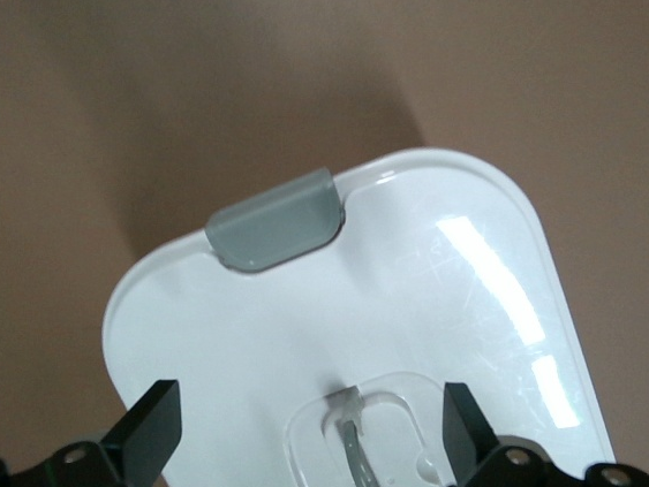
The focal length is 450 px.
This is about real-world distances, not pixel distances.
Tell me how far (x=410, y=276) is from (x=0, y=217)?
13.36 inches

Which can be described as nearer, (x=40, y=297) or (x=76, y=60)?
(x=76, y=60)

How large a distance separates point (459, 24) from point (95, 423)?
0.45 metres

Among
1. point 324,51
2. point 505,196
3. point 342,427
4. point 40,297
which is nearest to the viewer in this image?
point 505,196

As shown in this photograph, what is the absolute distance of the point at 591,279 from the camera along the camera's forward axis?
14.09 inches

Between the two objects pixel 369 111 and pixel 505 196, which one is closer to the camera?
pixel 505 196

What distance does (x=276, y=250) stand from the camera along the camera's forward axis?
239mm

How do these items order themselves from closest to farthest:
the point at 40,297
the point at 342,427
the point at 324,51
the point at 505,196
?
1. the point at 505,196
2. the point at 342,427
3. the point at 324,51
4. the point at 40,297

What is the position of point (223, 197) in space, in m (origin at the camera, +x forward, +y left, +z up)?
(0.359, 0.080, 0.037)

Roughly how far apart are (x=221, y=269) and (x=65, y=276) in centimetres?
21.1

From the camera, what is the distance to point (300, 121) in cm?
34.0

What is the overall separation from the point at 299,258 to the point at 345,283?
29 mm

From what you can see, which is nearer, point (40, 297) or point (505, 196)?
point (505, 196)

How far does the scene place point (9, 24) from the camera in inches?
13.33

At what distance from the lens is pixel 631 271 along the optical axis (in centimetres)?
35.5

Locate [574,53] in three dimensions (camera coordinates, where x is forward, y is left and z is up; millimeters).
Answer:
(319, -184, 140)

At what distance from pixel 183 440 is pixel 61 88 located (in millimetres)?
275

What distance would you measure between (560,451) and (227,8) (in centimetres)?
37.3

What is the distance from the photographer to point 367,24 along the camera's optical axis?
0.32m

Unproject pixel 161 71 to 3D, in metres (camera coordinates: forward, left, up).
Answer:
(0.339, 0.122, 0.129)

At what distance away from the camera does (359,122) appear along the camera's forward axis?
338mm

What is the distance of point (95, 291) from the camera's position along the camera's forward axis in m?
0.38

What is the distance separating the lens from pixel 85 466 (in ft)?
0.34
